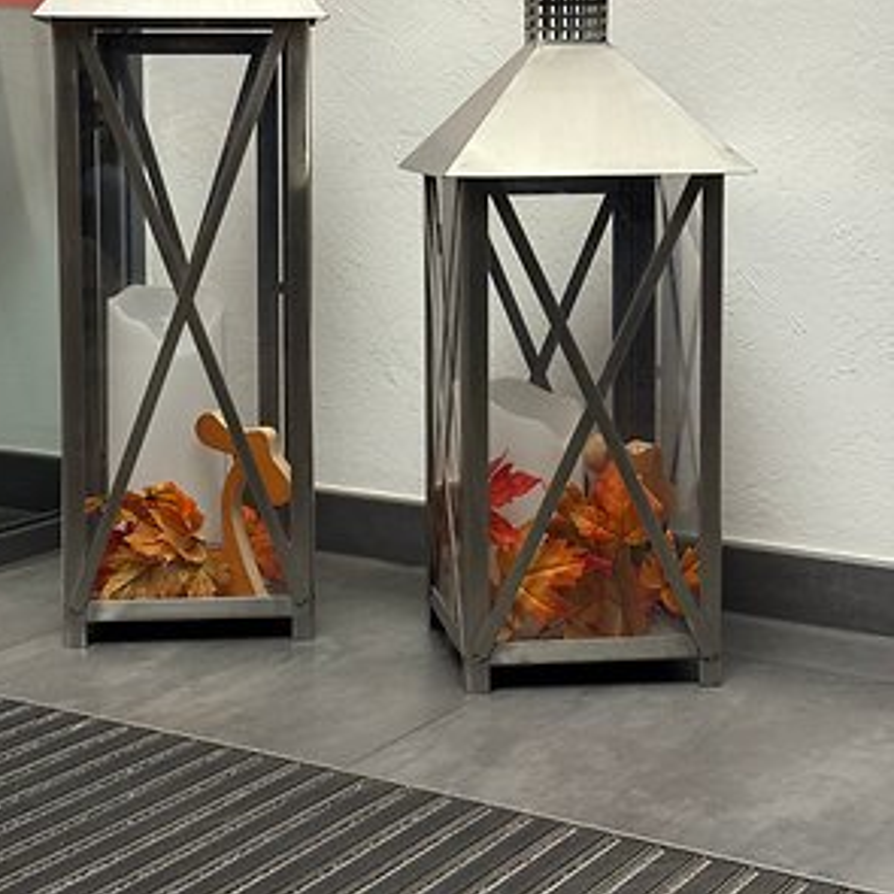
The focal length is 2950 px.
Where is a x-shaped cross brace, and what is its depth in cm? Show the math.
Position in the image: (186, 283)
Edge pixels: (83, 610), (277, 28)
Apparent size = √((277 - 83)² + (610 - 28)²) = 613 px
Actual size ≈ 56.9 cm
Distance = focal length × actual size / apparent size = 2950 × 56.9 / 613 = 273.8 cm
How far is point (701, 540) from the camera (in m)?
2.619
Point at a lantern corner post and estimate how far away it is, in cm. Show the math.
Position in the image: (71, 316)
Edge pixels: (71, 25), (77, 643)
Apparent size = √((77 - 71)² + (643 - 25)²) = 618 px
Actual size ≈ 57.2 cm
Distance = focal length × actual size / apparent size = 2950 × 57.2 / 618 = 273.0 cm
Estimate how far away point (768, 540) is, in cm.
283.4
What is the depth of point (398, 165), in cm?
300.0
